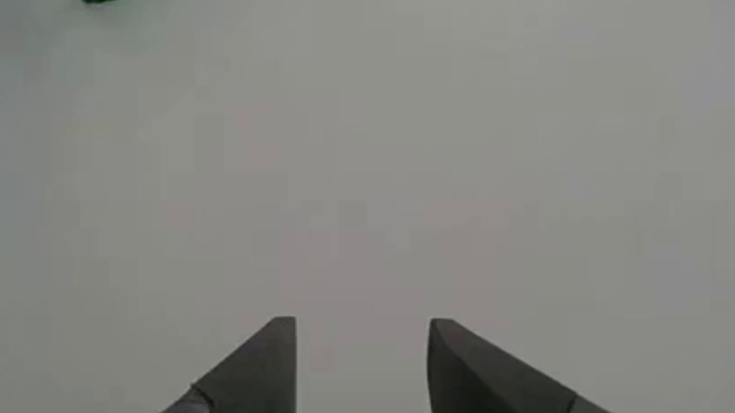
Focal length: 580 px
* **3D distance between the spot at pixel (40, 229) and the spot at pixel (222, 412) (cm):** 22.4
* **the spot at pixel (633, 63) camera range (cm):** 25.0
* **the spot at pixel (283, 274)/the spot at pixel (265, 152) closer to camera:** spot at pixel (283, 274)
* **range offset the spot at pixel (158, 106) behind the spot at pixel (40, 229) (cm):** 5.5
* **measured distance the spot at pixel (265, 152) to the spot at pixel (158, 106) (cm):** 8.6
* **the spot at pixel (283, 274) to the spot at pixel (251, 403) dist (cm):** 13.5
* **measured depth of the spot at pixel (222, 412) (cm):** 6.5
